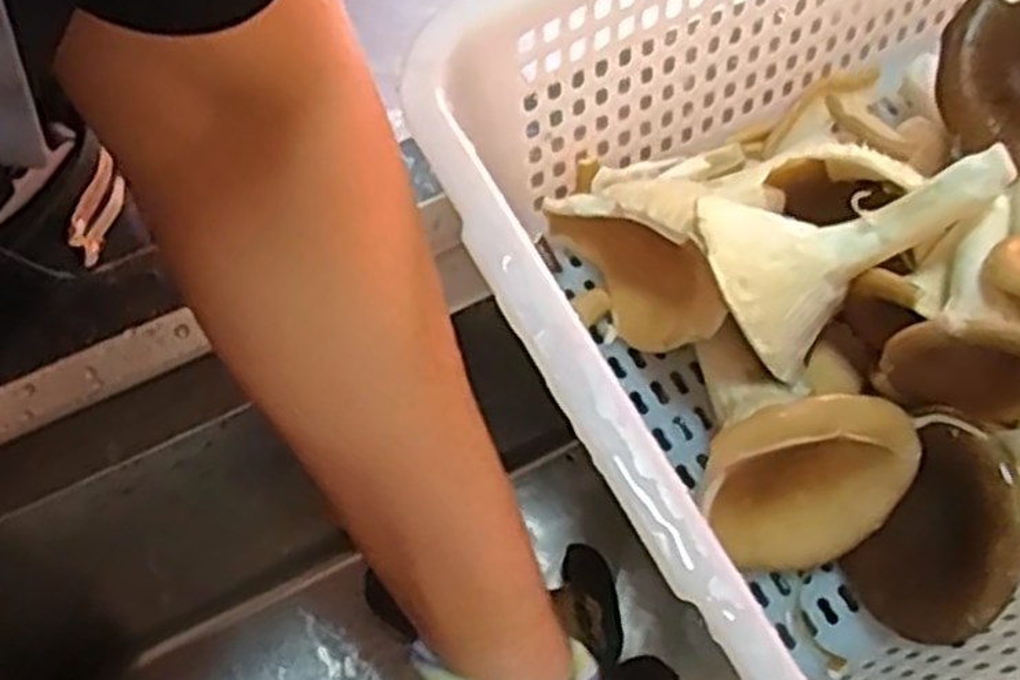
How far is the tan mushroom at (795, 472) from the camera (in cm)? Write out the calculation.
Opposite edges: (702, 479), (913, 479)
Real size ≈ 7.7 cm
Size in pixels = 913 - 702 = 211 px
Focal length ≈ 980 px
Depth = focal length · real size / size in pixels = 980 · 7.7 / 211 = 35.8 cm
